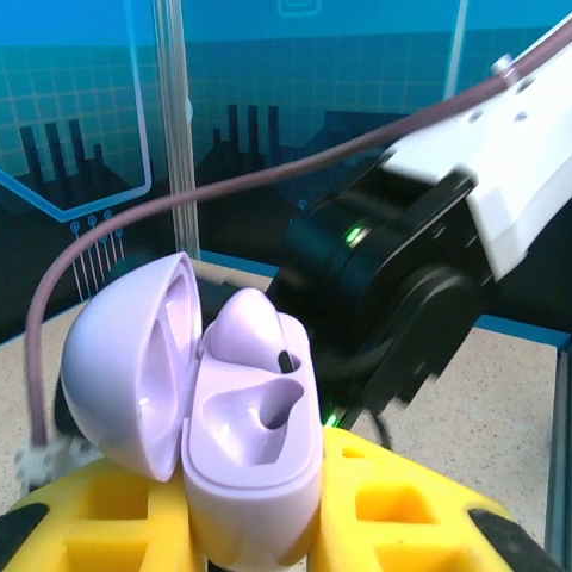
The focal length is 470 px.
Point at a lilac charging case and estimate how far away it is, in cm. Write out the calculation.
Location: (153, 398)
Endpoints: (102, 290), (318, 504)
Size in the image = sqrt((318 - 102)^2 + (504 - 290)^2) = 304 px
Real size ≈ 4.3 cm
Distance = focal length * real size / size in the image = 470 * 4.3 / 304 = 6.6 cm
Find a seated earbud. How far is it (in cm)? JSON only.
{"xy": [246, 336], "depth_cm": 7.8}
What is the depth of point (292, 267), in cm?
20.6
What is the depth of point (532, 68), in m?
0.192
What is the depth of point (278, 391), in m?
0.074
